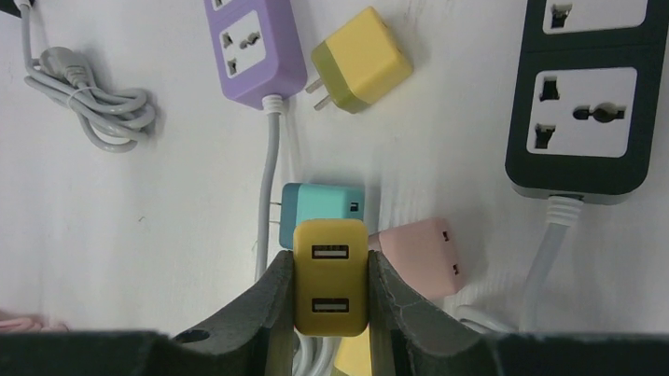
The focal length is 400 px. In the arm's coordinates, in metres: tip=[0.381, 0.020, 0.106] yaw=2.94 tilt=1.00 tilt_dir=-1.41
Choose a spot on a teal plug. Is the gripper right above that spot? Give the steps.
Teal plug: pixel (313, 201)
Going straight down, the gripper lands at: (398, 246)
Gap right in the image ≈ -0.053 m
Gap up in the image ≈ 0.024 m
Image right, in the arm's axes = (cos(yaw), sin(yaw)) = (cos(2.94), sin(2.94)) = (-0.980, 0.200)
Image up, in the arm's axes = (-sin(yaw), cos(yaw)) = (-0.200, -0.980)
Move = gap right × image right + gap up × image up = -0.053 × (-0.980, 0.200) + 0.024 × (-0.200, -0.980) = (0.047, -0.034) m
Goal = tip + move = (0.381, 0.020) + (0.047, -0.034) = (0.428, -0.014) m
Distance to move = √(0.047² + (-0.034)²) = 0.058 m
Lined up (within 0.02 m)? 0.058 ≥ 0.02, so no
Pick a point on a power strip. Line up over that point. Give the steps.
Power strip: pixel (581, 131)
Going straight down, the gripper lands at: (398, 246)
Gap right in the image ≈ 0.082 m
Gap up in the image ≈ 0.048 m
Image right, in the arm's axes = (cos(yaw), sin(yaw)) = (cos(2.94), sin(2.94)) = (-0.980, 0.200)
Image up, in the arm's axes = (-sin(yaw), cos(yaw)) = (-0.200, -0.980)
Move = gap right × image right + gap up × image up = 0.082 × (-0.980, 0.200) + 0.048 × (-0.200, -0.980) = (-0.090, -0.031) m
Goal = tip + move = (0.381, 0.020) + (-0.090, -0.031) = (0.291, -0.011) m
Distance to move = √((-0.090)² + (-0.031)²) = 0.095 m
Lined up before the move (within 0.02 m)? 0.095 ≥ 0.02, so no
